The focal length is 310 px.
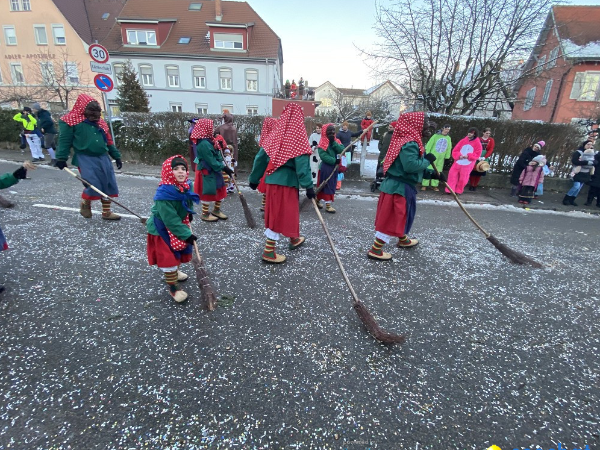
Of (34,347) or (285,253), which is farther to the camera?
(285,253)

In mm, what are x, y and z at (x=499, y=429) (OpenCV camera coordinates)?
(1333, 1367, 2050)

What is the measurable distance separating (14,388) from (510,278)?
17.3ft

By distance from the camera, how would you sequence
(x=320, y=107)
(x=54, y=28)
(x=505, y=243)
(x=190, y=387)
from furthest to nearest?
1. (x=320, y=107)
2. (x=54, y=28)
3. (x=505, y=243)
4. (x=190, y=387)

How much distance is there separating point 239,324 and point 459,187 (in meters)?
8.16

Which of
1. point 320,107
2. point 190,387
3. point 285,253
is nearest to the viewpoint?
point 190,387

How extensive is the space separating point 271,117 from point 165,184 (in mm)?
5223

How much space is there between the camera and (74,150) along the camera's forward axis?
5127 mm

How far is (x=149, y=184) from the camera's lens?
8369mm

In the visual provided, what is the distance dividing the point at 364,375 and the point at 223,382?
43.0 inches

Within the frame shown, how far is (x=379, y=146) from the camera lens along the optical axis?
9514 millimetres

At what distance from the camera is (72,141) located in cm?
493

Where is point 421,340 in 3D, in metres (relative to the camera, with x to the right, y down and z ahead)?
(1.14, 1.08, 2.87)

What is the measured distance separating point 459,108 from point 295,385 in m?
13.7

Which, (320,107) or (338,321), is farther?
(320,107)

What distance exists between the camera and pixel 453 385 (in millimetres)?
2386

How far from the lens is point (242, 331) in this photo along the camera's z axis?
9.38 ft

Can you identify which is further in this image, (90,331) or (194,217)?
(194,217)

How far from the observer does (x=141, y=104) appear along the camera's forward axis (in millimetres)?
19469

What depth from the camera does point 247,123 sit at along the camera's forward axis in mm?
9976

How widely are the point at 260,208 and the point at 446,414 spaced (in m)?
5.21

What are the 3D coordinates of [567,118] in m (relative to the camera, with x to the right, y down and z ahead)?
(17.24, -6.86, 19.86)

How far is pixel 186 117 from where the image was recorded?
10.4m
